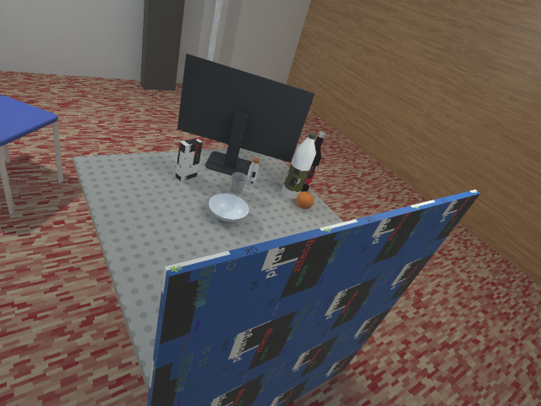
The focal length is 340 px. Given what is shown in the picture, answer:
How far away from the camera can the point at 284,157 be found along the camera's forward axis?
5.230ft

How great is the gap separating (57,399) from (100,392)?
0.14 meters

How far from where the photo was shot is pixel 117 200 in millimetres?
1242

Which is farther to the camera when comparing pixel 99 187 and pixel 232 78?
pixel 232 78

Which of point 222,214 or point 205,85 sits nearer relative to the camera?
point 222,214

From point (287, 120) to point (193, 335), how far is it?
1069mm

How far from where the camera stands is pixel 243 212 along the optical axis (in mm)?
1351

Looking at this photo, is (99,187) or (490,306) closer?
(99,187)

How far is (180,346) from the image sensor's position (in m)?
0.64

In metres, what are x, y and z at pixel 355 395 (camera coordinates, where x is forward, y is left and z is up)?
(1.599, -0.402, -0.909)

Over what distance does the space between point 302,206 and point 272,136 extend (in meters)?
0.35

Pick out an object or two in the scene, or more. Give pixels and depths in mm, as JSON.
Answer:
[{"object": "monitor", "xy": [241, 112], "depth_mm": 1483}, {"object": "bowl", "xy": [228, 207], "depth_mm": 1378}, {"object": "box", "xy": [188, 159], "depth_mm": 1399}, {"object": "bottle", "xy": [253, 172], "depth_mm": 1513}]

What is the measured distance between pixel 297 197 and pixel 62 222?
1.40 metres

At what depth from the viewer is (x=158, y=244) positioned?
1.13 m

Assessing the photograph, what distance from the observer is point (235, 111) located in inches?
58.60

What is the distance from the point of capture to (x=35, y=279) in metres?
1.63

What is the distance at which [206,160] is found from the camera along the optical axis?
1.63m

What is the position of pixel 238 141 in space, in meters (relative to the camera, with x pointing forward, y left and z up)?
(1.541, 0.144, 0.279)
